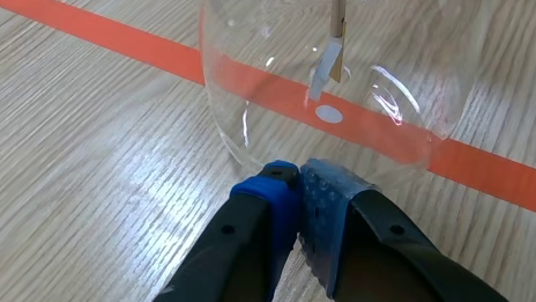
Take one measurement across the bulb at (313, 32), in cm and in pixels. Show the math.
Real span ≈ 14.2 cm
Edge pixels: (201, 32), (484, 32)
Span in the image = 484 − 201 = 283 px
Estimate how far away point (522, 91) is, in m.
0.199
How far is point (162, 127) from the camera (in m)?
0.198
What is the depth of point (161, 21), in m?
0.244
